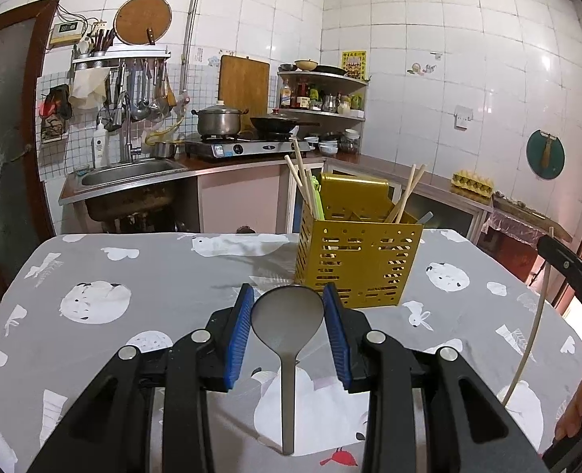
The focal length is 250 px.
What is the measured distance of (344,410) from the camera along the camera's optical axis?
19.0 centimetres

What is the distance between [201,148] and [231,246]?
0.926 meters

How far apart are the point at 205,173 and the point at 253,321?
1008mm

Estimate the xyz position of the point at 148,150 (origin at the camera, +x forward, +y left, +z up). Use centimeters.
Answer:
(120.8, 82.6, 49.2)

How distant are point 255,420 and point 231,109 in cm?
131.4

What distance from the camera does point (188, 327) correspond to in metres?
0.264

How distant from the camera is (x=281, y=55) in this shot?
1.633 meters

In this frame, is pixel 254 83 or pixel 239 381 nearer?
pixel 239 381

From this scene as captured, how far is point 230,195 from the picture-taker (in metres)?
1.213

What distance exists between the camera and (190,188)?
1.063 metres

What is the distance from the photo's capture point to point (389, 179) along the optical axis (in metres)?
1.320

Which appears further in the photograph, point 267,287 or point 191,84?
point 191,84

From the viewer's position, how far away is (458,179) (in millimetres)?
1267

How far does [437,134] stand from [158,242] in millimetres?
1868

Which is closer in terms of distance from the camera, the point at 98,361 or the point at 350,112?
the point at 98,361

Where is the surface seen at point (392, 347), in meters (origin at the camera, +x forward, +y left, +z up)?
(0.068, -0.032, -0.035)

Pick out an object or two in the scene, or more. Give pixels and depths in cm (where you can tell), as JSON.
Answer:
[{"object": "pot", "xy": [219, 122], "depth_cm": 115.8}, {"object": "steel sink", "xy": [131, 175]}, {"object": "yellow perforated utensil holder", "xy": [358, 257], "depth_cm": 29.3}, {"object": "grey metal spoon", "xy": [287, 317], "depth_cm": 11.8}, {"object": "grey tablecloth", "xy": [135, 279], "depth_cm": 31.9}]

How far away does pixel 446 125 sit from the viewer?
141.3 centimetres
